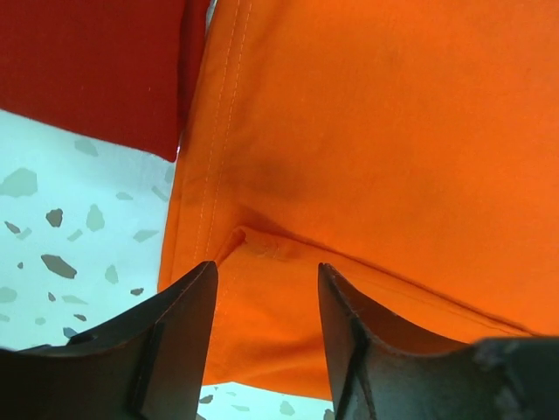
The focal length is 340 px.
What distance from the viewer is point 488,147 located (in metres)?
0.18

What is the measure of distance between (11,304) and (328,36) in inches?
9.56

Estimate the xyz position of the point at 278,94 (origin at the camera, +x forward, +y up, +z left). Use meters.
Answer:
(0.161, 0.056, 0.003)

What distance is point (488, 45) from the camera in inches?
6.07

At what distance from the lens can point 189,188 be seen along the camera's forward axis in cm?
17.7

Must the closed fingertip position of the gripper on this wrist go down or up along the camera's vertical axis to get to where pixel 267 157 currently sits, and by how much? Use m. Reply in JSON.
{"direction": "up", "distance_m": 0.052}

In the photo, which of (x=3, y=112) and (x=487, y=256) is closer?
(x=3, y=112)

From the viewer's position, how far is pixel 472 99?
16.5 cm

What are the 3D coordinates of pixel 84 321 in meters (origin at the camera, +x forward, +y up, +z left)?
(0.220, -0.071, 0.131)

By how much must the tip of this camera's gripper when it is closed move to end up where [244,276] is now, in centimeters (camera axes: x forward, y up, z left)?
(5.1, -1.3, 1.6)

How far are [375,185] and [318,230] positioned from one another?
0.132 ft

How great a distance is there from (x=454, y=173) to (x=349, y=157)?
0.192 ft

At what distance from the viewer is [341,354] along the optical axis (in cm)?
9.4

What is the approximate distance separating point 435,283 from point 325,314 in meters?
0.12

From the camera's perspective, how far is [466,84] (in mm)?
162

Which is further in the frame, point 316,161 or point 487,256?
point 487,256

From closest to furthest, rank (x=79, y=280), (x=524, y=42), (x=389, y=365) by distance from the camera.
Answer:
(x=389, y=365)
(x=524, y=42)
(x=79, y=280)

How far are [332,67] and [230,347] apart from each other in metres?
0.18

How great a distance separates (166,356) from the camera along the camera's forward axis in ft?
0.27

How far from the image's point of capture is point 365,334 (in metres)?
0.07

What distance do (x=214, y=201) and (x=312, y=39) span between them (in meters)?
0.09

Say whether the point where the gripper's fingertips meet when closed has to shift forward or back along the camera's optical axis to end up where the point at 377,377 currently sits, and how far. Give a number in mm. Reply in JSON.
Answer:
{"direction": "back", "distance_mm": 88}

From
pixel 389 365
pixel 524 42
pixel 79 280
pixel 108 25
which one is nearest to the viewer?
pixel 389 365

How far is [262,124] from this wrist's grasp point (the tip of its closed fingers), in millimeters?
70

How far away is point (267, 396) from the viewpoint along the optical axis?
26.1cm

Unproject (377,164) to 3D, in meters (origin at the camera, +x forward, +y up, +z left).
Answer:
(0.179, 0.025, -0.049)
